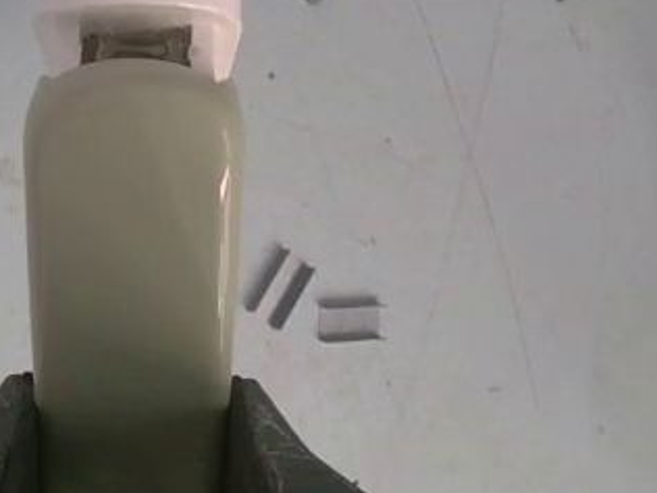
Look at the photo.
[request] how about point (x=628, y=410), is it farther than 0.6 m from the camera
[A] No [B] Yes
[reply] A
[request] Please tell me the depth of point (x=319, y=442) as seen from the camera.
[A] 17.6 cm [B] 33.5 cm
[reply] B
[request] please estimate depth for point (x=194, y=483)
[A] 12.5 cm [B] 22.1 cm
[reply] A
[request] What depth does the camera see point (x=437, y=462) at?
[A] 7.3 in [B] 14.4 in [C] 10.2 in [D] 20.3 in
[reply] B
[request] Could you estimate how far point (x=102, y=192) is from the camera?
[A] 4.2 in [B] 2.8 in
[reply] A
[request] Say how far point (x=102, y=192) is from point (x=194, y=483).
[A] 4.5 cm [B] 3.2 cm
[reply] A
